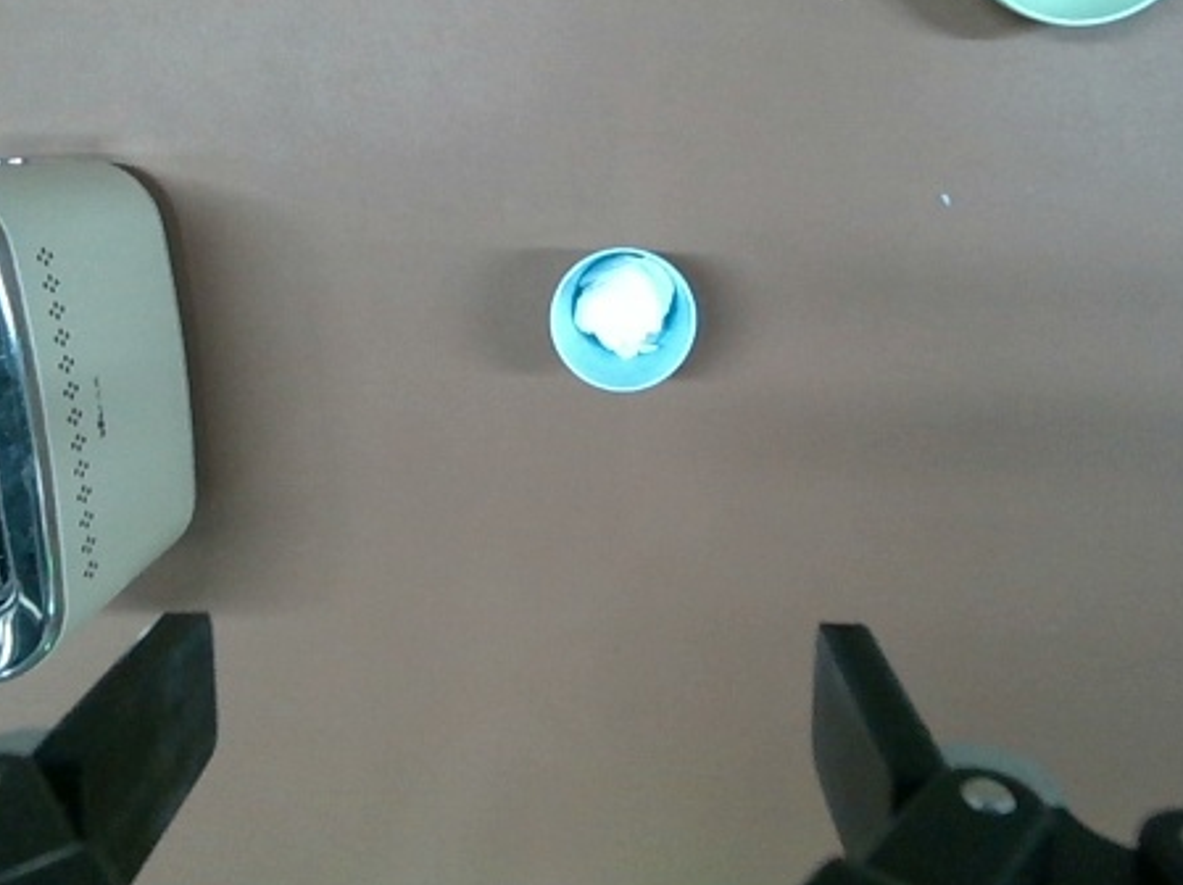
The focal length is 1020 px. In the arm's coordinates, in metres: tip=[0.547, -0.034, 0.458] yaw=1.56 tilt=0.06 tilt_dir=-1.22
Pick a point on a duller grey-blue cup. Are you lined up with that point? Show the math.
Duller grey-blue cup: pixel (625, 317)
Going straight down, the gripper lands at: (602, 323)
Gap right in the image ≈ 0.013 m
Gap up in the image ≈ 0.004 m
Image right, in the arm's axes = (cos(yaw), sin(yaw)) = (cos(1.56), sin(1.56)) = (0.011, 1.000)
Image up, in the arm's axes = (-sin(yaw), cos(yaw)) = (-1.000, 0.011)
Move = gap right × image right + gap up × image up = 0.013 × (0.011, 1.000) + 0.004 × (-1.000, 0.011) = (-0.004, 0.013) m
Goal = tip + move = (0.547, -0.034) + (-0.004, 0.013) = (0.543, -0.021) m
Distance to move = √((-0.004)² + 0.013²) = 0.014 m
Lined up (within 0.02 m)? 0.014 < 0.02, so yes
